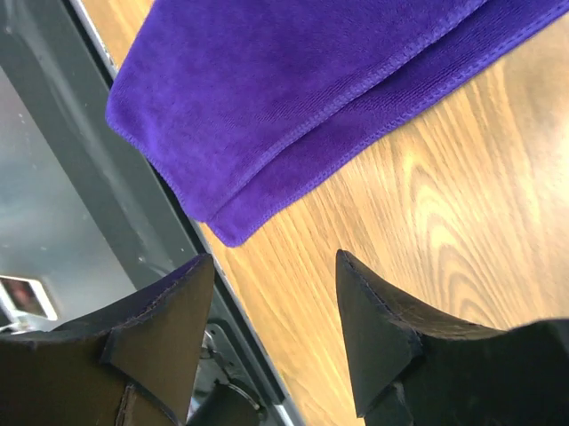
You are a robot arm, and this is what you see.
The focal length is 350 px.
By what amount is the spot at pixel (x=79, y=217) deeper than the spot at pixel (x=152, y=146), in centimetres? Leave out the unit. 11.3
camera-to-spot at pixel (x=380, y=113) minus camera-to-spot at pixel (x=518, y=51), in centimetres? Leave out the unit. 3.4
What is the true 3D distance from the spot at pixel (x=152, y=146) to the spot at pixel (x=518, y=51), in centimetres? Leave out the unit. 24.1
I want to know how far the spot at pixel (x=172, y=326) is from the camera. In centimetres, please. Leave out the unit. 9.5
